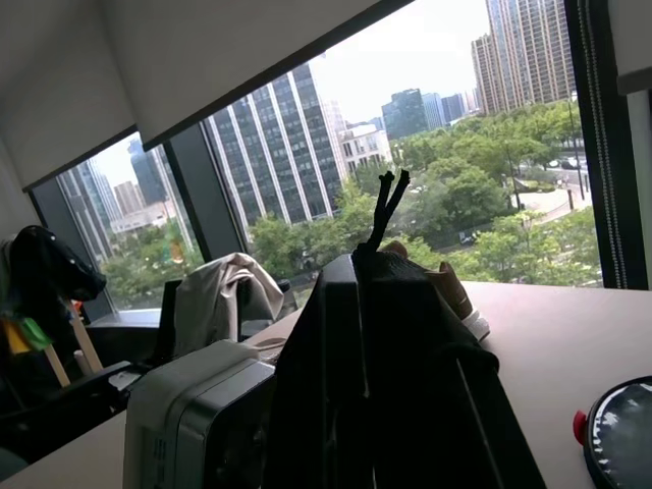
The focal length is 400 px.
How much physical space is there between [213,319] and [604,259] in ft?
2.646

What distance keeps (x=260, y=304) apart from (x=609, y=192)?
2.578 feet

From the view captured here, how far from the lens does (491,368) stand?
0.199 feet

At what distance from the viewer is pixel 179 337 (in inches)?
40.22

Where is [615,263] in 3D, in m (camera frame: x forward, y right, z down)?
(0.650, 0.480, 0.030)

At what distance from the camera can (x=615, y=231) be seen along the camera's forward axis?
63.4 centimetres

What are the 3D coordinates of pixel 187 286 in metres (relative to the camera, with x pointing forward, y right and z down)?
(1.016, -0.338, 0.106)

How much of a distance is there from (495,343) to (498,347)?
12 millimetres

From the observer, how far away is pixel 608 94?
1.893 ft

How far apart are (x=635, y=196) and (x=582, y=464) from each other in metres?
0.475

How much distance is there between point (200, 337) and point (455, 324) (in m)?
0.987

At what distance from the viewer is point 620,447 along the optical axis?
292mm

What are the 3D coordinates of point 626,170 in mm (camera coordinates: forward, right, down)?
(602, 460, -113)

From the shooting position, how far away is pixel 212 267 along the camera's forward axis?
98.9 cm

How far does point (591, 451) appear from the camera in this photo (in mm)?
296

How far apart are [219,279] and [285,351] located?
36.98 inches

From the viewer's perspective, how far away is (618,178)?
608 mm

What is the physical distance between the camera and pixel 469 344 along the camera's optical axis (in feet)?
0.207
